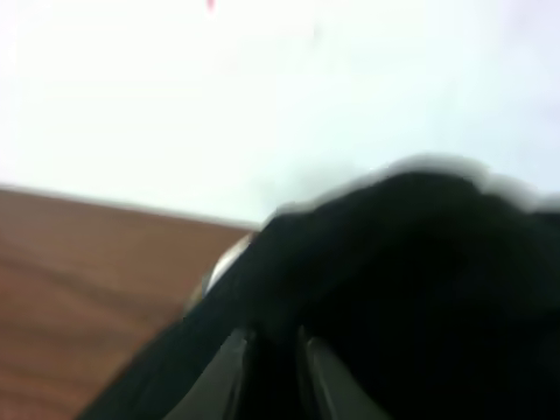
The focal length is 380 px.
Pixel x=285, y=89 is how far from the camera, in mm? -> Its depth is about 210 mm.
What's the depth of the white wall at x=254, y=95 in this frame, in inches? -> The depth is 8.6 in.
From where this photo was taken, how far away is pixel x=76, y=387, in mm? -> The camera is 224 mm from pixel x=76, y=387.
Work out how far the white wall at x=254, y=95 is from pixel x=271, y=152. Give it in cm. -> Looks like 3.9 cm.
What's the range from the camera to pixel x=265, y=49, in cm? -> Roughly 19.9 cm from the viewpoint.
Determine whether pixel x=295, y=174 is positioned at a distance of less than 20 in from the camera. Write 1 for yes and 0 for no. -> 1
